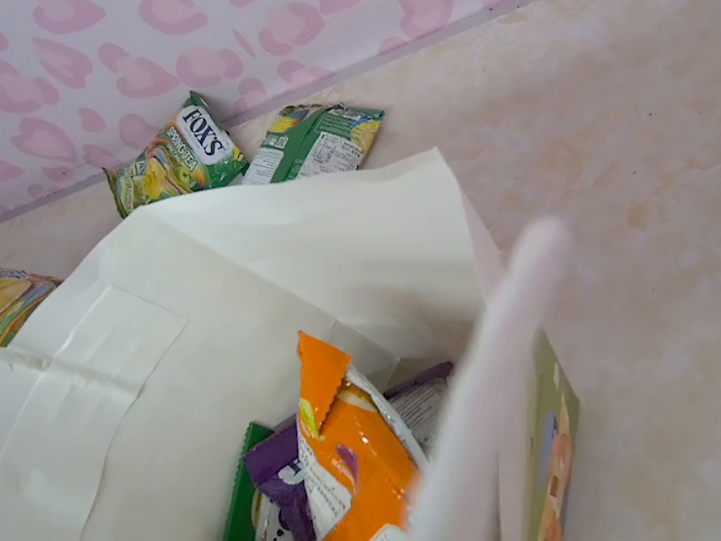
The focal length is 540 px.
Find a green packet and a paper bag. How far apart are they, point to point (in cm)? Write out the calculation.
Green packet: at (189, 159), depth ≈ 58.4 cm
Paper bag: at (75, 506), depth ≈ 21.2 cm
Difference in the image plane ≈ 22.2 cm
Depth difference = 58.4 - 21.2 = 37.2 cm
Total distance = √(difference in the image plane² + depth difference²) = √(22.2² + 37.2²) = 43.3 cm
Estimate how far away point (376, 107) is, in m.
0.55
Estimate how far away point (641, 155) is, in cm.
41.1
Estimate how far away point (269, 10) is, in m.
0.56
